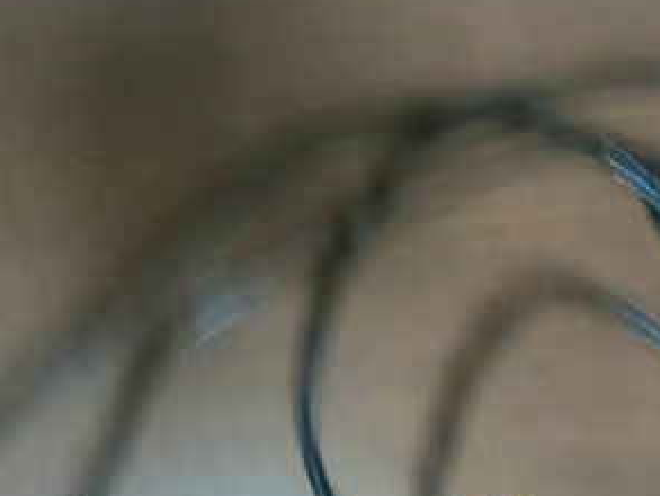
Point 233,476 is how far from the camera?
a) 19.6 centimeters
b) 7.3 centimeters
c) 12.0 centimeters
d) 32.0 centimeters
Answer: a)
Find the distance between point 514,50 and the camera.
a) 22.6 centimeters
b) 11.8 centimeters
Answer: a)
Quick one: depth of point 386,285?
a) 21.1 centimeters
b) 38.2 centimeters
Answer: a)
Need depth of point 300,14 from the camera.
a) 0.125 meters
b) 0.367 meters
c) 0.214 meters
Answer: c)
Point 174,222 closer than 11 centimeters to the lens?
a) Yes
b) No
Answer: b)
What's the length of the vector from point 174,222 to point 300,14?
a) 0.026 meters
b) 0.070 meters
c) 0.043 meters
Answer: b)
